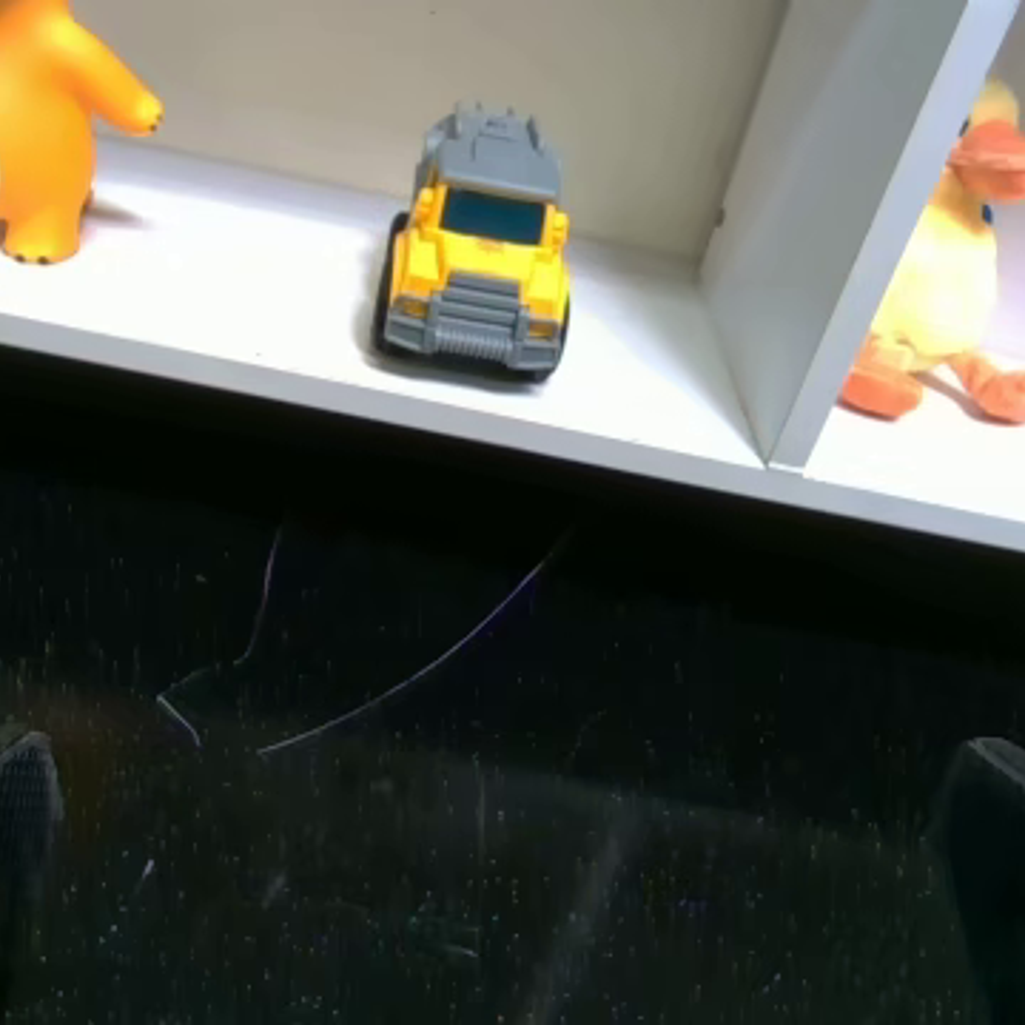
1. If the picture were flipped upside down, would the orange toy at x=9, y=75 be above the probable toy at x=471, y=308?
No.
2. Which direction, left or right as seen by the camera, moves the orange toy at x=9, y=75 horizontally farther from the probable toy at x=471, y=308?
Left.
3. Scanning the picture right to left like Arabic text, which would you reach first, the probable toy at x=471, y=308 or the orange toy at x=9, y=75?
The probable toy.
